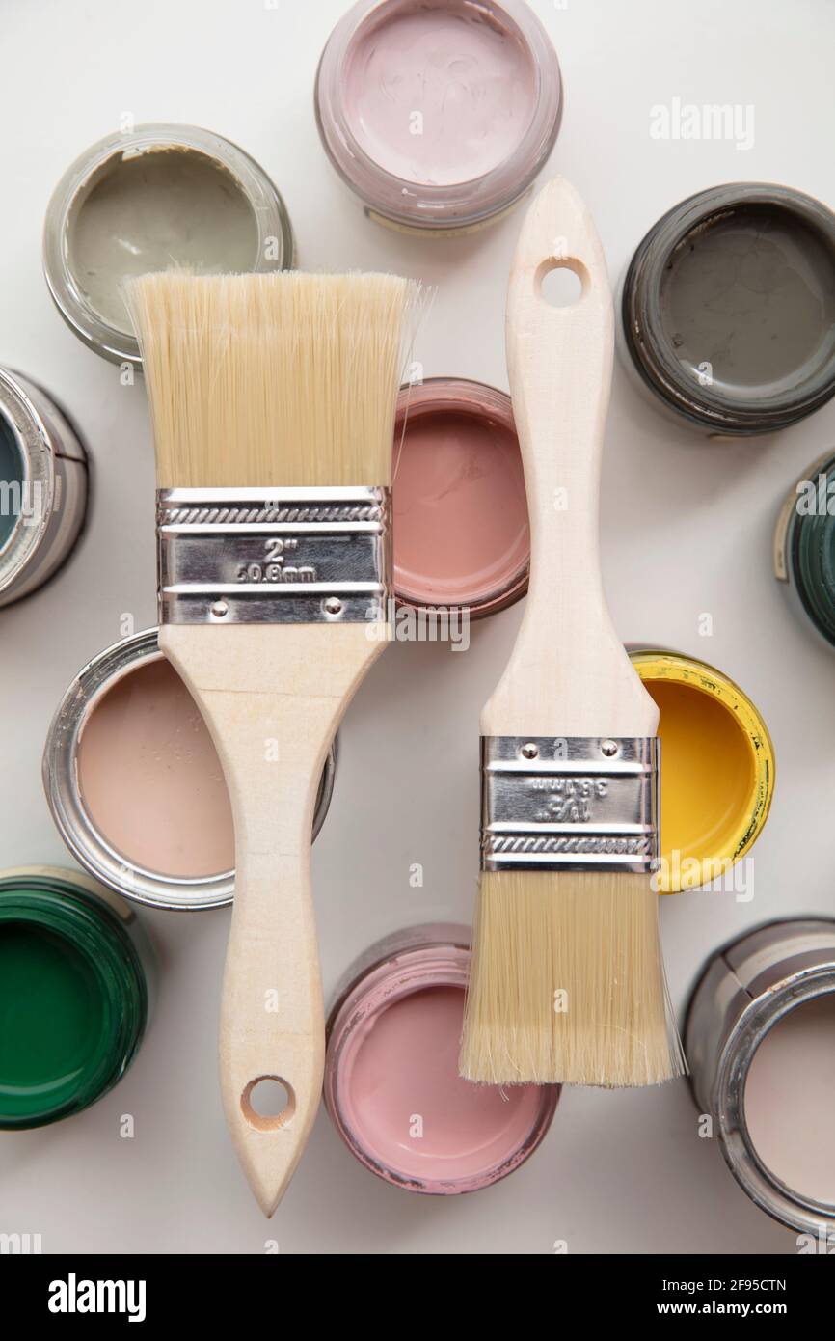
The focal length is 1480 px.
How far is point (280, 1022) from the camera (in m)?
0.28
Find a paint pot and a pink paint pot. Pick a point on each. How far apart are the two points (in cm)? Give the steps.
Paint pot: at (145, 782), depth ~ 32.3 cm
Pink paint pot: at (421, 1072), depth ~ 32.4 cm
Gap in the image plane ~ 8.7 cm
Depth gap = 32.4 - 32.3 = 0.1 cm
Distance = sqrt(gap in the image plane**2 + depth gap**2) = sqrt(8.7**2 + 0.1**2) = 8.7 cm
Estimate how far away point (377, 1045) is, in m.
0.32
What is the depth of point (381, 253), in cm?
33.6
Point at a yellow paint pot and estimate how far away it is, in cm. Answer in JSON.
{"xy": [704, 769], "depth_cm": 32.9}
